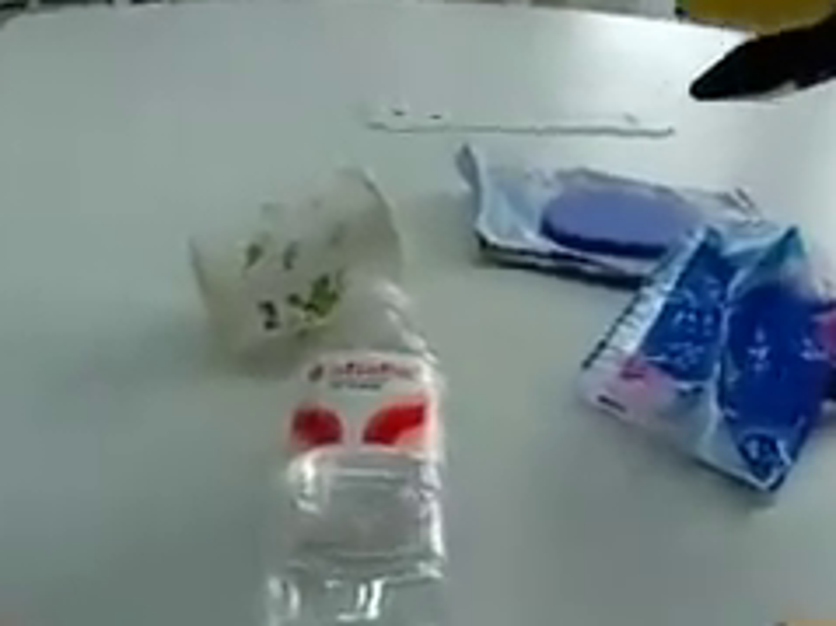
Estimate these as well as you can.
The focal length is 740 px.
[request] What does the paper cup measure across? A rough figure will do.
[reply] around 6 cm
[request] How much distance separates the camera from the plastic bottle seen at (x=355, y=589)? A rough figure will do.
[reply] around 20 cm
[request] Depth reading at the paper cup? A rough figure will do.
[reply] around 31 cm
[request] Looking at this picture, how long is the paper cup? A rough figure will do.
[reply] around 9 cm
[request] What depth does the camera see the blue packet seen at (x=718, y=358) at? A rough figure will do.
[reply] around 28 cm
